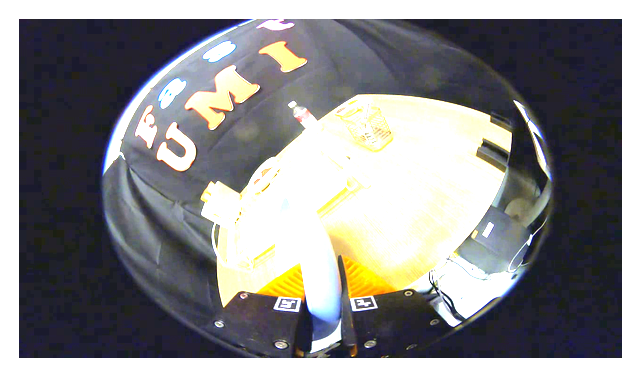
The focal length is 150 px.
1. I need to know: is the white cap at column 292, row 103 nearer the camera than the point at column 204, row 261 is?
Yes.
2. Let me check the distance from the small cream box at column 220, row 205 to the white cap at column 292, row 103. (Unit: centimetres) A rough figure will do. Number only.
53
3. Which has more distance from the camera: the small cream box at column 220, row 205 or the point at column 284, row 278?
small cream box at column 220, row 205
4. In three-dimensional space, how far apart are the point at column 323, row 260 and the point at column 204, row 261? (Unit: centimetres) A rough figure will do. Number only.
98
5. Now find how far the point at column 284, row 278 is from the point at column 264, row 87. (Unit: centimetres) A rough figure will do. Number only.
84
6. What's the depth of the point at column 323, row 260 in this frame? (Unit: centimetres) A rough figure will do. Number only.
9
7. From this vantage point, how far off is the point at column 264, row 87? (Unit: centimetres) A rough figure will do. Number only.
53
